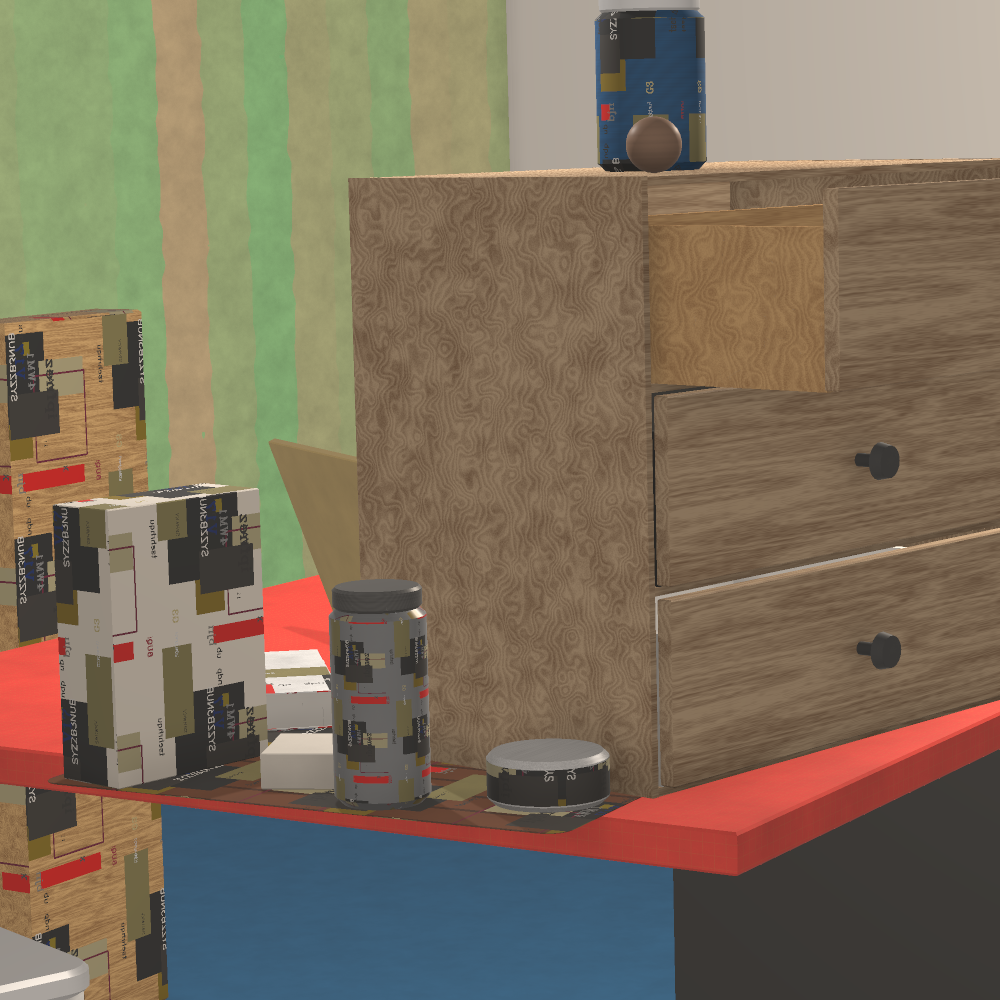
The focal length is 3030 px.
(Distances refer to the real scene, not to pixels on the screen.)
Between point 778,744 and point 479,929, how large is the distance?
114.73 inches

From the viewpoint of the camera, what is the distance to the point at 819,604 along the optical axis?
2.191 metres

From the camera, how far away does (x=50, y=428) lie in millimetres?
4366

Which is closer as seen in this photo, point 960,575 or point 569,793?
point 569,793

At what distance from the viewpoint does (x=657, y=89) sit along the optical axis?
2.204 metres

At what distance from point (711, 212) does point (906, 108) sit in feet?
11.334

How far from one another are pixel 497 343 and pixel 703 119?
0.248 m

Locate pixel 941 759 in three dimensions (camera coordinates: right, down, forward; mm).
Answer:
(329, 193, 2258)

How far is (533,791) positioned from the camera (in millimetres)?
2045

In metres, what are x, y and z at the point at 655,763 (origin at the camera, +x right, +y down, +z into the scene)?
(0.107, 0.181, 2.083)

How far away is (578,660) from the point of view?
2116mm

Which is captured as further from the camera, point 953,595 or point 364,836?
point 364,836

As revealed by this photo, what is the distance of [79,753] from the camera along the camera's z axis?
2179 mm

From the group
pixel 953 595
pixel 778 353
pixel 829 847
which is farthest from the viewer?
pixel 829 847

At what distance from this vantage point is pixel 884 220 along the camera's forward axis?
197.3 cm

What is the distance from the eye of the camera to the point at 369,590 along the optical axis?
80.95 inches

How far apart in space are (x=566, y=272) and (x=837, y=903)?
182.3 cm
